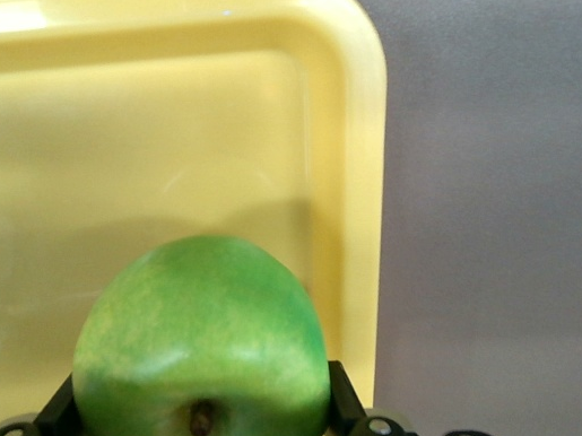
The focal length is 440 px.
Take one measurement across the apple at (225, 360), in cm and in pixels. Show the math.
True span ≈ 7.2 cm
Endpoints: (74, 360), (327, 360)
Span in the image = 327 - 74 = 253 px
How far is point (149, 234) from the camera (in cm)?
19.4
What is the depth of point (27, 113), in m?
0.18
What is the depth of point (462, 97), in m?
0.17
